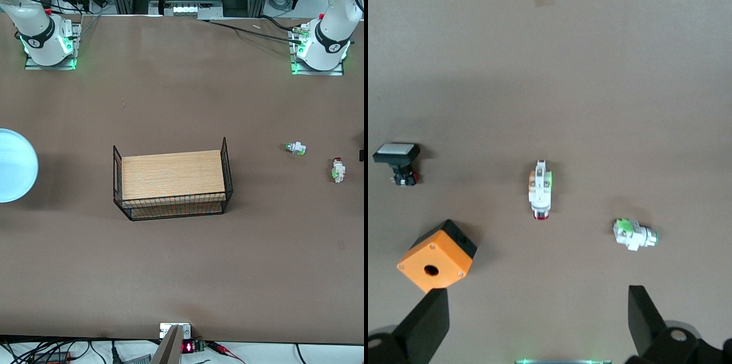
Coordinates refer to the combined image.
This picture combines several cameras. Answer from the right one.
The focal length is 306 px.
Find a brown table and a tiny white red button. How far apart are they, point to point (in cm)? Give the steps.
Brown table: at (683, 103), depth ≈ 39.7 cm
Tiny white red button: at (540, 192), depth ≈ 41.7 cm
Gap in the image plane ≈ 22.1 cm
Depth gap = 41.7 - 39.7 = 2.0 cm
Straight-line distance = sqrt(gap in the image plane^2 + depth gap^2) = sqrt(22.1^2 + 2.0^2) = 22.2 cm
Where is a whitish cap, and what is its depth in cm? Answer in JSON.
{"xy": [395, 148], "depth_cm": 41.2}
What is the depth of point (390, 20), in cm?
36.4
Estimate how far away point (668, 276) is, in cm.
51.8
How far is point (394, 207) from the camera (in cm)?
47.4
